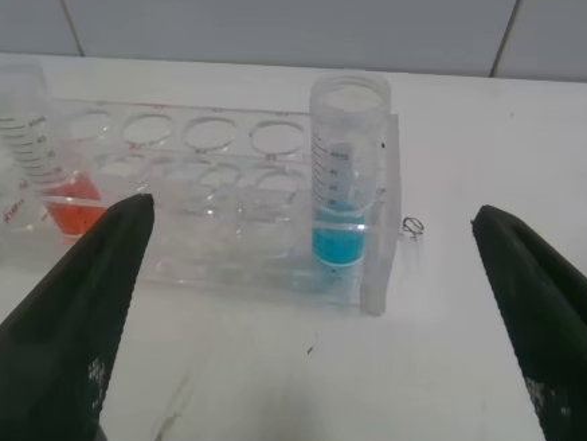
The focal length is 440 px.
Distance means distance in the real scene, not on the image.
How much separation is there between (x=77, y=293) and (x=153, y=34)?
0.387 m

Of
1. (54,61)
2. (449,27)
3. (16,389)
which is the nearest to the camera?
(16,389)

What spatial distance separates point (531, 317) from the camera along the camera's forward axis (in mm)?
93

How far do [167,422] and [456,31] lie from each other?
0.368 metres

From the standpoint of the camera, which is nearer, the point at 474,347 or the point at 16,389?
the point at 16,389

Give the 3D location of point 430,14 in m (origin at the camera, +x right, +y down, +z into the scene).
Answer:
(0.113, -0.171, 0.370)

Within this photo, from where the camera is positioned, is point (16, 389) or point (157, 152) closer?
point (16, 389)

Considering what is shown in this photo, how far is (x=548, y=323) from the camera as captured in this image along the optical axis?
0.087m

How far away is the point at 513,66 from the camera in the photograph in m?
0.394

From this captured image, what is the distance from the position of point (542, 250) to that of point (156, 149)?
0.637ft

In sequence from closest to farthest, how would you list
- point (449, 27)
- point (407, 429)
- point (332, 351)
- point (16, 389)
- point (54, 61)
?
point (16, 389) < point (407, 429) < point (332, 351) < point (449, 27) < point (54, 61)

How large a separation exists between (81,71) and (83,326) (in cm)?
40.6

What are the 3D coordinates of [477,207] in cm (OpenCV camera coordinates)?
(12.3, -0.8, 29.7)

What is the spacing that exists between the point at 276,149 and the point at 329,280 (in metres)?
0.082

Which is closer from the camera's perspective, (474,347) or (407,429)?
(407,429)

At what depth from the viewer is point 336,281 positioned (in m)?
0.254

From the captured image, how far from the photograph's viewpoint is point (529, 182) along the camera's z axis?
314 millimetres

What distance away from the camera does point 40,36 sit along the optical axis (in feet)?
1.377

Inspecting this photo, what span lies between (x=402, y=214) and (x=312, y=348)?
0.376 feet

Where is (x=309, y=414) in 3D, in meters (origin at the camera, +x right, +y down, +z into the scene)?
(0.007, 0.092, 0.204)

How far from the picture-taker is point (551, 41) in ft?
1.228

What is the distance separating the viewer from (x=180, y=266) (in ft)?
0.846

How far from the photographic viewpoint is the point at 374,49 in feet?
1.304
